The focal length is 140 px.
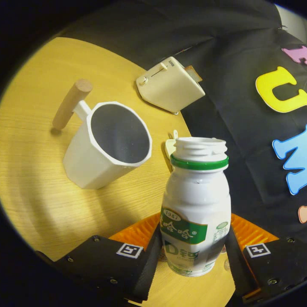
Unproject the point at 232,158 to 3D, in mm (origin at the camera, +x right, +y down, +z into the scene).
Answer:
(402, 27, 639)

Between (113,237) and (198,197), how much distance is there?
80mm

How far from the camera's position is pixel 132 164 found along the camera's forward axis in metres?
0.12

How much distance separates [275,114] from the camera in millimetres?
497

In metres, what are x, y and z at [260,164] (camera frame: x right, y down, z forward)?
(0.529, 0.061, 0.555)

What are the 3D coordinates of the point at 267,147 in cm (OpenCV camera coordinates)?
(56.1, -4.1, 53.2)

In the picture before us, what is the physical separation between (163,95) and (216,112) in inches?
15.75

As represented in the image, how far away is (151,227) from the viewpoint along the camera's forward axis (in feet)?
0.36

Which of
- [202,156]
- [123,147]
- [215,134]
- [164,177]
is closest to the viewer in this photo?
[202,156]

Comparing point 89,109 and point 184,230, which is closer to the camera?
point 184,230

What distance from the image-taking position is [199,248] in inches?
3.22

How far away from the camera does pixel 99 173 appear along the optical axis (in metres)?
0.13

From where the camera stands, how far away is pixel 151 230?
4.15 inches

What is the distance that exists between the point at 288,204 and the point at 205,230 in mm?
808

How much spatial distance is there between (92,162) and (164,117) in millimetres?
466

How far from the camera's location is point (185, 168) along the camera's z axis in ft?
0.27

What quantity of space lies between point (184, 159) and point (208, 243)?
78 mm

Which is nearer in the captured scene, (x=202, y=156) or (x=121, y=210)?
(x=202, y=156)

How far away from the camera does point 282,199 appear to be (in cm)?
46.7

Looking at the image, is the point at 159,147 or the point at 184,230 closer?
the point at 184,230

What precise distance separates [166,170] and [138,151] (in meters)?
0.22

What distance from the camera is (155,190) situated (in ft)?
0.92

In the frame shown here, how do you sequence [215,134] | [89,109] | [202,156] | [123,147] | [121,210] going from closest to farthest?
[202,156], [89,109], [123,147], [121,210], [215,134]
